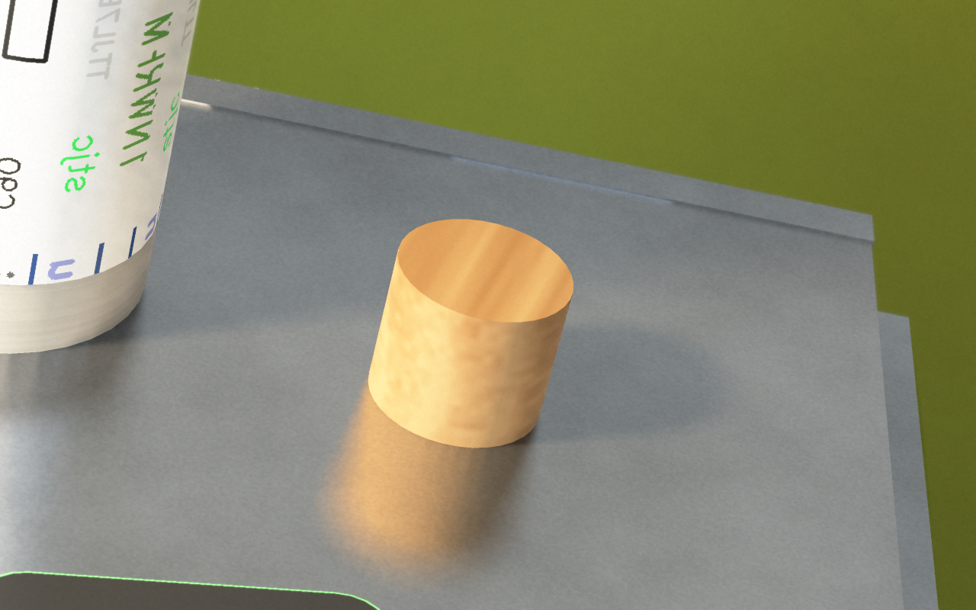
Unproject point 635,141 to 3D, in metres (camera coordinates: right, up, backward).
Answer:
(0.053, 0.059, -1.265)

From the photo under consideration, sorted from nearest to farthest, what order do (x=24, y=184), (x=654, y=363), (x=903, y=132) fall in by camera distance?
(x=24, y=184)
(x=654, y=363)
(x=903, y=132)

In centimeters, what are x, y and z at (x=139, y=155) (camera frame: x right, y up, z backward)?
(-6.1, 2.6, -61.7)

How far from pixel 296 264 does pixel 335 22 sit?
641 millimetres

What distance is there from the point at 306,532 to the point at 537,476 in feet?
0.16

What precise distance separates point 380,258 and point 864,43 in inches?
21.86

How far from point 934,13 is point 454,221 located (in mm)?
576

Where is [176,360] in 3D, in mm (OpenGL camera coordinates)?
(-56, -10, -635)

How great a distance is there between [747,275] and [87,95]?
15.9cm

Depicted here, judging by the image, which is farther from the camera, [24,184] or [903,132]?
[903,132]

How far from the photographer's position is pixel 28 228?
0.61 meters

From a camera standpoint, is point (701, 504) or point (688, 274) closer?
point (701, 504)

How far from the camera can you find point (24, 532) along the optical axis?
0.58m

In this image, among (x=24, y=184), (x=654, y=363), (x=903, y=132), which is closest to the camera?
(x=24, y=184)

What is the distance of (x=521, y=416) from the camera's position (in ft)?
2.08

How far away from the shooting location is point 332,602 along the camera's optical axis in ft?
1.88

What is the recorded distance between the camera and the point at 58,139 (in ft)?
1.98

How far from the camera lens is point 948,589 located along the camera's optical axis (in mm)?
1285

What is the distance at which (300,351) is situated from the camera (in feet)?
2.12

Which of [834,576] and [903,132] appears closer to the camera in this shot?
[834,576]

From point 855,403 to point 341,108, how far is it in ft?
0.41

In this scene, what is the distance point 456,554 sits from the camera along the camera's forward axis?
0.60 metres

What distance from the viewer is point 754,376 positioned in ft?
2.20
